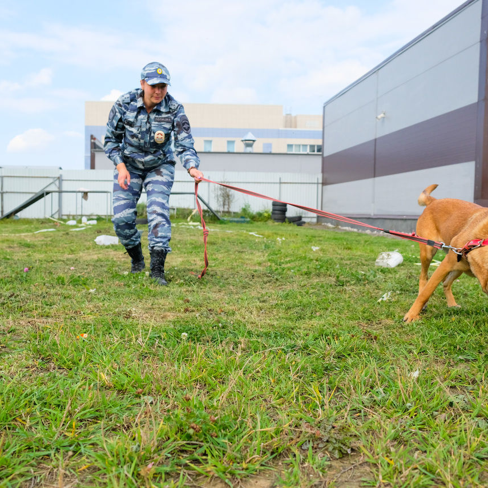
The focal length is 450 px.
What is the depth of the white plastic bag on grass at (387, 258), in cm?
593.0
